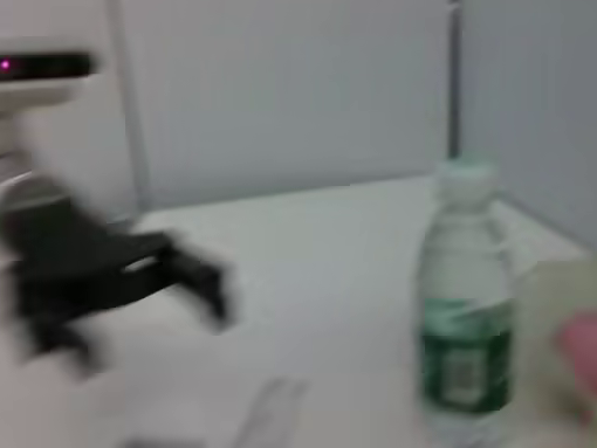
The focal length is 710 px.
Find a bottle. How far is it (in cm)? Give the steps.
Pixel: (465, 283)
Edges: (419, 304), (513, 304)
Size in pixels = 513 - 419 = 94 px
True size ≈ 5.4 cm
Depth = focal length × true size / size in pixels = 710 × 5.4 / 94 = 40.8 cm
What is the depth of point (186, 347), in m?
0.558
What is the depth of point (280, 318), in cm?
60.0
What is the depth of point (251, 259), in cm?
71.9
